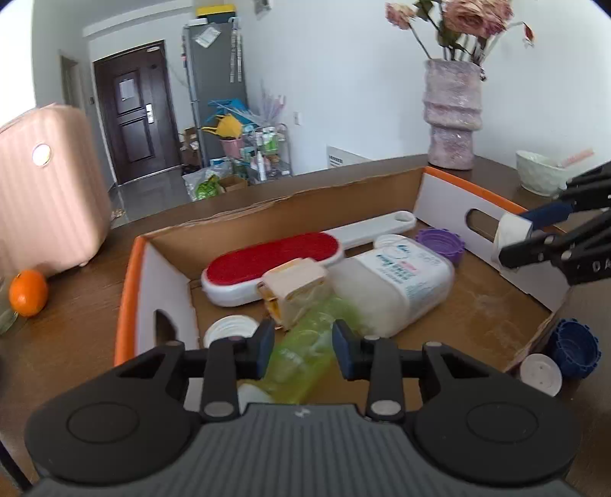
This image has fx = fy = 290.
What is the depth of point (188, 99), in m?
3.62
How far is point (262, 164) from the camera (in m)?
1.91
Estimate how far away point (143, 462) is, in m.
0.04
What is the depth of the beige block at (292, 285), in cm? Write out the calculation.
Real size ≈ 5.2 cm
Endpoints: (267, 310), (318, 262)
Size in pixels = √((318 - 267)² + (310 - 262)²) = 70 px
Distance from the camera = focal length · real size / size in pixels = 290 · 5.2 / 70 = 21.5 cm
